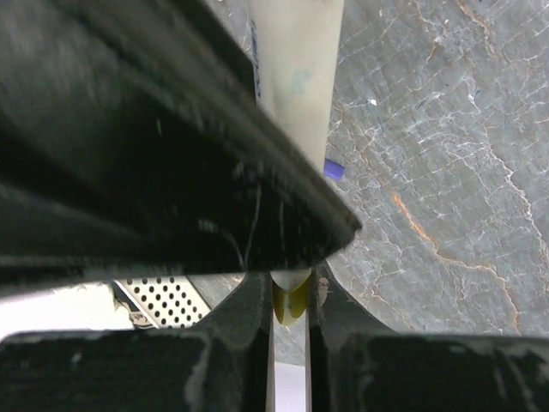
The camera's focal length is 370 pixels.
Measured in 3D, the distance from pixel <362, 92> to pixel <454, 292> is 206 mm.
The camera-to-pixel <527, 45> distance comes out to 202 mm.
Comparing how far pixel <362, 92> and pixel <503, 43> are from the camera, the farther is pixel <362, 92>.
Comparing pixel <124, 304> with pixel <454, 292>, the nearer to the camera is pixel <454, 292>.
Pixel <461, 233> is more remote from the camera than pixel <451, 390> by 264 mm.
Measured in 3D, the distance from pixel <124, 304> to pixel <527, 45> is 534 mm.
